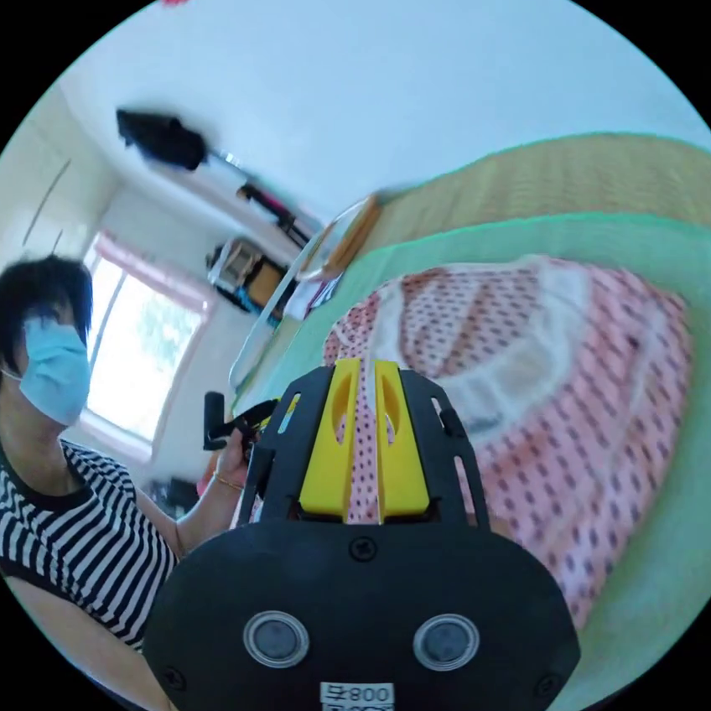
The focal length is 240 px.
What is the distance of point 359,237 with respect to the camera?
40.12 inches

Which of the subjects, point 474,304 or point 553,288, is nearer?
point 553,288

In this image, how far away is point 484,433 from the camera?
278 millimetres

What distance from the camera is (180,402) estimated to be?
12.724ft

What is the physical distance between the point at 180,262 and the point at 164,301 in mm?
744

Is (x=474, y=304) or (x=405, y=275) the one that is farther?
(x=405, y=275)

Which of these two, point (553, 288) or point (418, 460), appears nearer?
point (418, 460)

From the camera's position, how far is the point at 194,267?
11.281ft

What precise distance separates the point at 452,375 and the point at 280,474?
0.35 m

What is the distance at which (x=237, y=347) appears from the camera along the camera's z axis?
415.9 cm

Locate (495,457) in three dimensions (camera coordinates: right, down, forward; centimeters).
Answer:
(17.8, 12.8, 25.2)

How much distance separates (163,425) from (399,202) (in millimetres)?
5385

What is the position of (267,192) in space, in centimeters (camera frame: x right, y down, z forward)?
(-65.0, -119.9, 144.7)

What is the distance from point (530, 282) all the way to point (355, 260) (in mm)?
788

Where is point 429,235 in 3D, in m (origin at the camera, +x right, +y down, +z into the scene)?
(0.210, -0.350, 0.616)

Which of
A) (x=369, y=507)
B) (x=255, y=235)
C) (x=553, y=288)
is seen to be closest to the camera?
(x=553, y=288)

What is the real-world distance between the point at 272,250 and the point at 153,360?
3.19 metres

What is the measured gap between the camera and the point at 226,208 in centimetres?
237.1

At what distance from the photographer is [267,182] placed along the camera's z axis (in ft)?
4.48

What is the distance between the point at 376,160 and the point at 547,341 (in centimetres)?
101.5

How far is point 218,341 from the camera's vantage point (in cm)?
403.1

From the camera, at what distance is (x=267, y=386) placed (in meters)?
1.14

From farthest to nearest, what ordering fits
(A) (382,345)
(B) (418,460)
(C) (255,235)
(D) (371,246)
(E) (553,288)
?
(C) (255,235)
(D) (371,246)
(A) (382,345)
(E) (553,288)
(B) (418,460)
